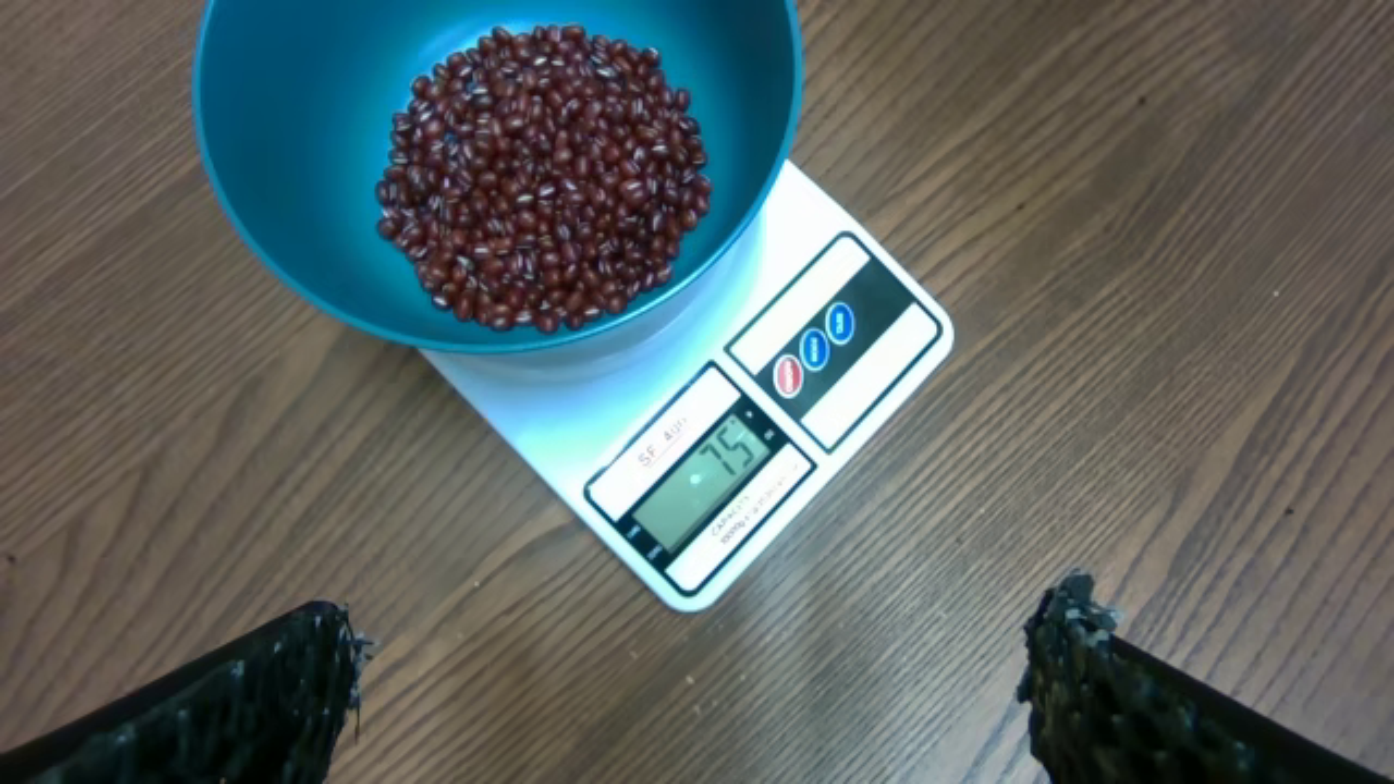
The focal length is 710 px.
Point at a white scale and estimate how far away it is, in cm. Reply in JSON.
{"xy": [689, 417], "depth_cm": 25.9}
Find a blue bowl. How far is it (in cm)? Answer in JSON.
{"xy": [308, 64], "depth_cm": 22.8}
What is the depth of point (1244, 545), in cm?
27.4
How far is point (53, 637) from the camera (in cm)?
26.2
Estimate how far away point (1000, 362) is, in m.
0.286
